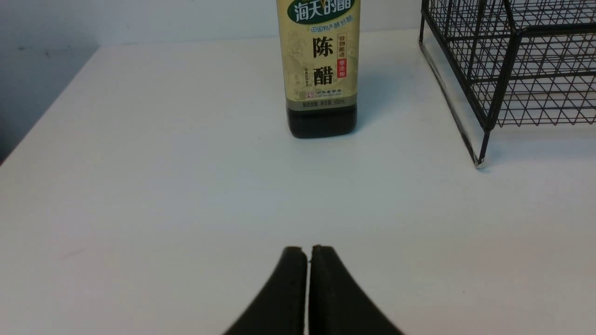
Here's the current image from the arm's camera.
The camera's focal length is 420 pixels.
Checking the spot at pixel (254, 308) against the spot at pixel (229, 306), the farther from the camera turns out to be the spot at pixel (229, 306).
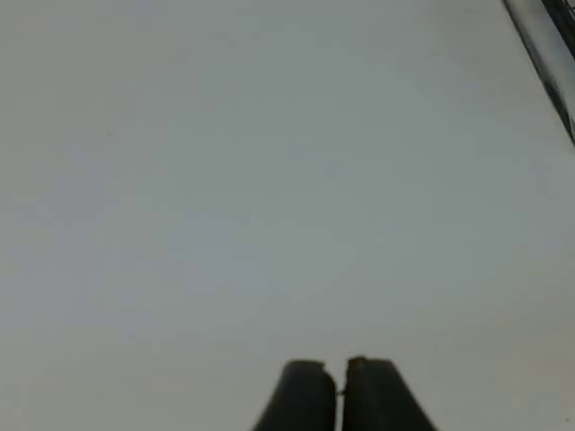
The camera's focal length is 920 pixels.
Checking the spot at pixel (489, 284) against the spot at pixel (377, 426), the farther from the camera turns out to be the spot at pixel (489, 284).
